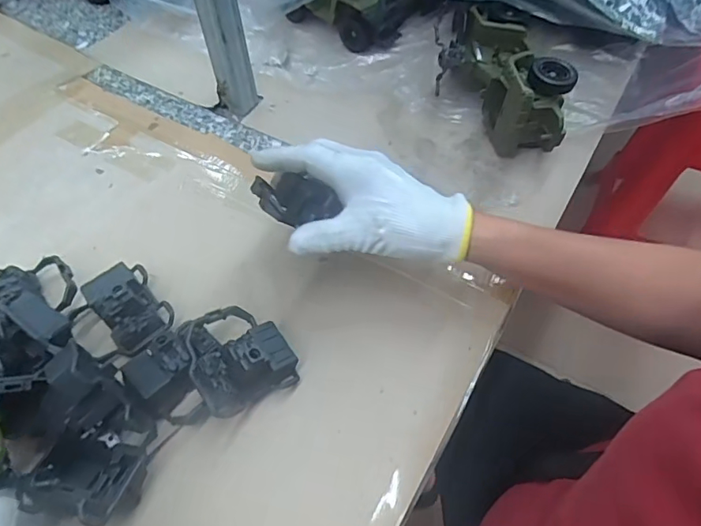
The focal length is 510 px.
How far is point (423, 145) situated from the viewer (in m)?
0.54

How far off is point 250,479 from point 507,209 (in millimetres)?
325

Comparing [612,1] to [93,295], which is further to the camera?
[612,1]

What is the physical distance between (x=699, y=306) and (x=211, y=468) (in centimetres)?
35.6

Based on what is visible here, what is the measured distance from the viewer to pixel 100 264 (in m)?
0.45

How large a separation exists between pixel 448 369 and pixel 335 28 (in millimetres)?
466

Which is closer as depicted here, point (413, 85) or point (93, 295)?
point (93, 295)

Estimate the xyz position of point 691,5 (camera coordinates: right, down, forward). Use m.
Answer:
(0.305, -0.231, 0.457)

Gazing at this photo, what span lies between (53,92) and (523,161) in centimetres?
54.3

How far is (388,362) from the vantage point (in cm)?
38.7

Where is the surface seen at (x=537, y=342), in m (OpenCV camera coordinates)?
(0.419, 0.177, 1.146)

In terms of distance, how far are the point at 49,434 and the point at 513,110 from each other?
0.47 meters

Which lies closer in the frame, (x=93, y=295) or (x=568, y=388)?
(x=93, y=295)

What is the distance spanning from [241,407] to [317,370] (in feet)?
0.20

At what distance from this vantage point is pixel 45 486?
1.010 feet

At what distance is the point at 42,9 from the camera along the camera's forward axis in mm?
727

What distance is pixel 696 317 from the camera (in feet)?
1.19

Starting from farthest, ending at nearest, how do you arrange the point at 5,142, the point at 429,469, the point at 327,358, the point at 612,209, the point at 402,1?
the point at 612,209, the point at 402,1, the point at 5,142, the point at 327,358, the point at 429,469

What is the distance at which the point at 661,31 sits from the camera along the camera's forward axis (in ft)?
1.50

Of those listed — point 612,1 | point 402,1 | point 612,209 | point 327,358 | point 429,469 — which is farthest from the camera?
point 612,209

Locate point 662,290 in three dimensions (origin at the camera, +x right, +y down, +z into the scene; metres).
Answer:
(0.222, 0.019, 0.364)

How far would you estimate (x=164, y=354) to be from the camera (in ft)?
1.20

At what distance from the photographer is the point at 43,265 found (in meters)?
0.44
